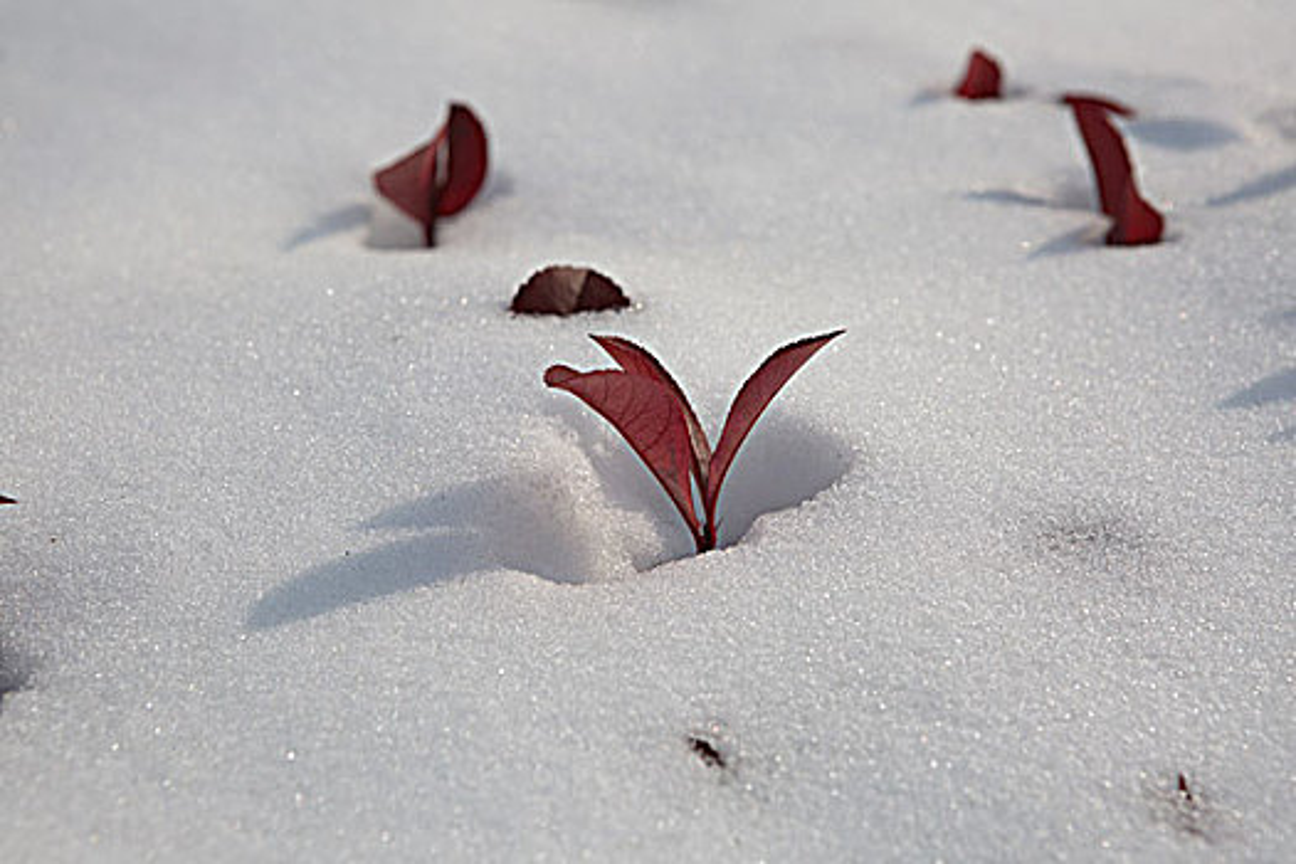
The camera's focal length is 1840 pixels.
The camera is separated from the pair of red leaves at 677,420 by 0.316 m.
